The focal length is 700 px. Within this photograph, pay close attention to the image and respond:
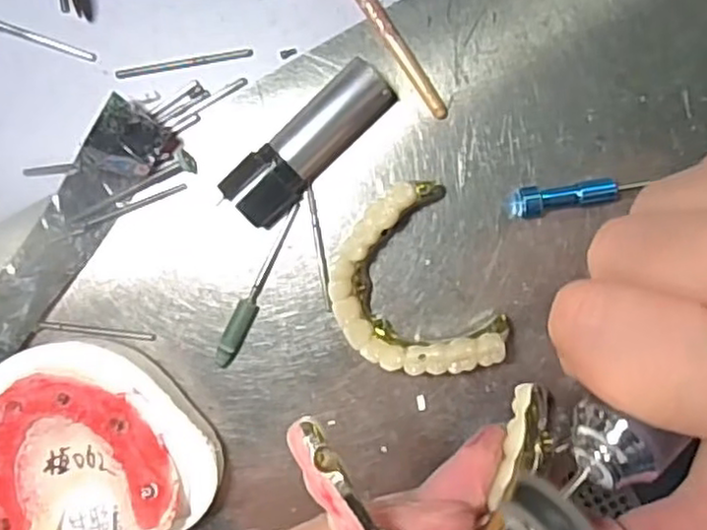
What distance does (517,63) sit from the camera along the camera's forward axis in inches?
8.74

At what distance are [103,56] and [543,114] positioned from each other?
0.467 feet

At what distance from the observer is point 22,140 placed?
0.228 m

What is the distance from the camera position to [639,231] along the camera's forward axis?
153 millimetres

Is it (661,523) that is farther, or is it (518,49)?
(518,49)

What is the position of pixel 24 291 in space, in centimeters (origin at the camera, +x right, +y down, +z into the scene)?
(-10.8, 0.9, 23.0)

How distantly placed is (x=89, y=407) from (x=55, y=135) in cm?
8.8

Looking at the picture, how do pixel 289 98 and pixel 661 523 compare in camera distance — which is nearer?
pixel 661 523

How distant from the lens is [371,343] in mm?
215

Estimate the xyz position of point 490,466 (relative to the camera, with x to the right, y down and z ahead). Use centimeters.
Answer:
(3.0, 4.4, 15.3)

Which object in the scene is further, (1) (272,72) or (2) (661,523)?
(1) (272,72)

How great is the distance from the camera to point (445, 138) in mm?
223

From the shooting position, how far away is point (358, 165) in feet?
0.738

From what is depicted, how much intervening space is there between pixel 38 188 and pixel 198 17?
76 mm

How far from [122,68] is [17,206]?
0.057 meters

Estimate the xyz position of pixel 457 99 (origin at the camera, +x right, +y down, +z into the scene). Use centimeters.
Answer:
(3.3, -5.3, 22.2)

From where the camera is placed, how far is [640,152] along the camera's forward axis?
0.733 ft

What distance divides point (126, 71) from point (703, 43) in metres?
0.184

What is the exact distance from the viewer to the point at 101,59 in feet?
0.742

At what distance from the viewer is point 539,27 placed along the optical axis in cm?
22.1

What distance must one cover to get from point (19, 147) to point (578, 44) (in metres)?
0.183
